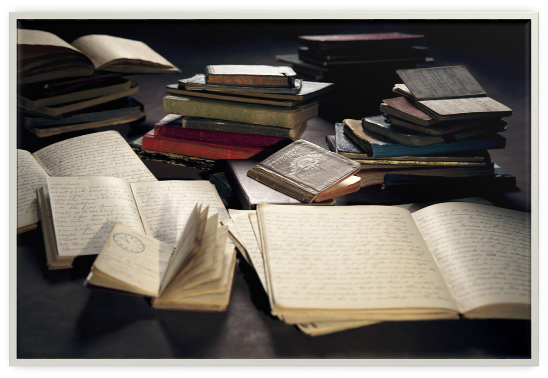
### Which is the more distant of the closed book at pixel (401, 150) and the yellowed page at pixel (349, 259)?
the closed book

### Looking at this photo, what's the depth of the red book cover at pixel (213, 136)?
approx. 44.5 inches

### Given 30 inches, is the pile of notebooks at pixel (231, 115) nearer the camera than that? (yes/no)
no

